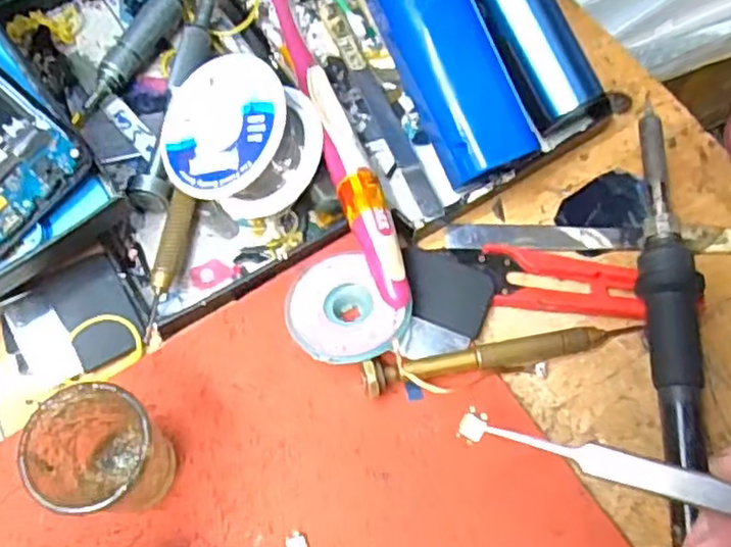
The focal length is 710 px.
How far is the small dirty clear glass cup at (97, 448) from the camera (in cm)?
22.4
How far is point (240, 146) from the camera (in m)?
0.255
